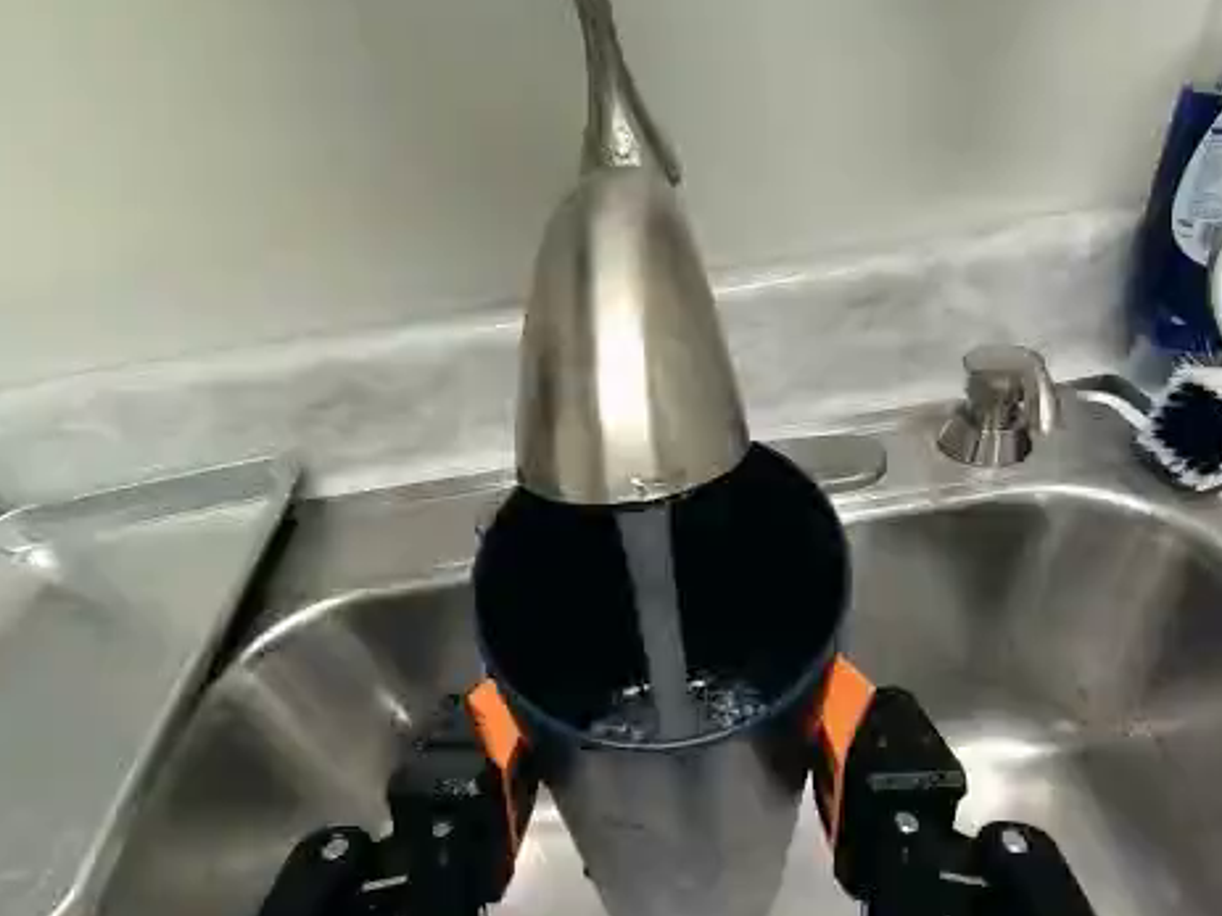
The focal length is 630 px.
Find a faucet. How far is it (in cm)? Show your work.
Position in the image: (980, 444)
Edges: (986, 464), (1024, 349)
Apparent span = √((1024 − 986)² + (464 − 349)²) = 121 px
Physical span ≈ 7.2 cm
Distance from the camera = focal length × physical span ÷ apparent span = 630 × 7.2 ÷ 121 = 37.5 cm
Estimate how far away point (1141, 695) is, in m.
0.373
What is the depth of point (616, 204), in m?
0.147
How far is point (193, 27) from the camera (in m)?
0.315
